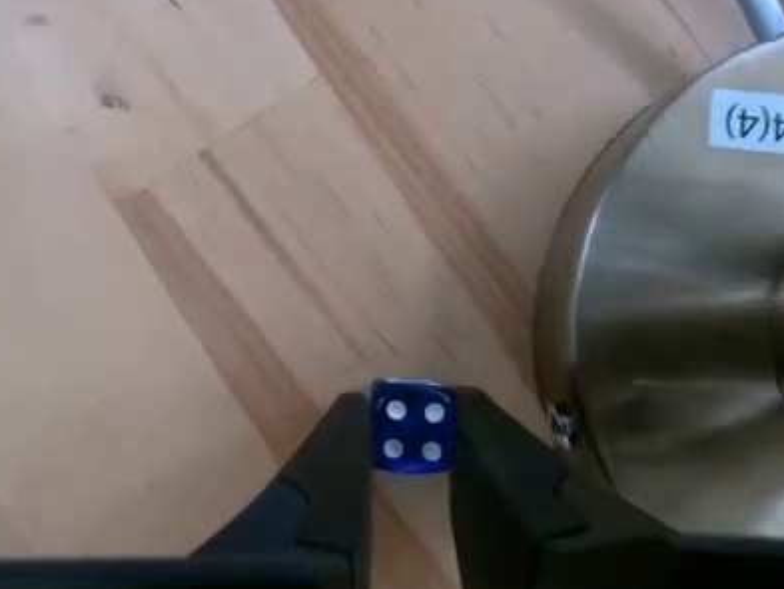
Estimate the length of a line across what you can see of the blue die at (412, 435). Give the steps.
Actual span ≈ 1.5 cm
Endpoints: (412, 380), (412, 474)
Span in the image = 474 - 380 = 94 px
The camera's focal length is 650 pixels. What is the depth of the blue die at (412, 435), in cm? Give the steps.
Depth = focal length * actual span / span in the image = 650 * 1.5 / 94 = 10.4 cm
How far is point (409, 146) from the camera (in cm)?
11.3
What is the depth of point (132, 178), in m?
0.11
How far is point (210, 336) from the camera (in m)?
0.11
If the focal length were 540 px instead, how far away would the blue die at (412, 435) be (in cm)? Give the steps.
Depth = focal length * actual span / span in the image = 540 * 1.5 / 94 = 8.6 cm
